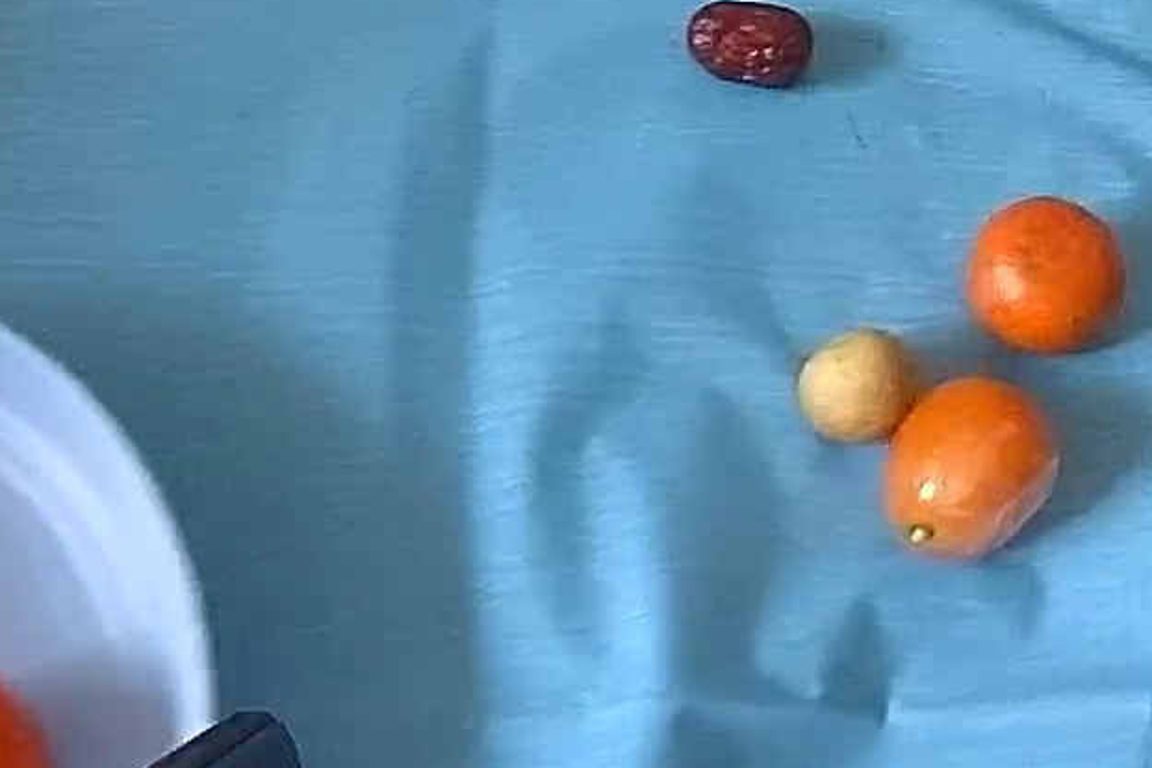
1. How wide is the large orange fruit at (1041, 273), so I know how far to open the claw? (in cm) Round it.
4 cm
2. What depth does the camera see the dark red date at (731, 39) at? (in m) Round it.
0.34 m
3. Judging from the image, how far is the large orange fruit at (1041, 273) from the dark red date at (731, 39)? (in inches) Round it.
4 in
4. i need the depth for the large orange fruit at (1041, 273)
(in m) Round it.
0.31 m
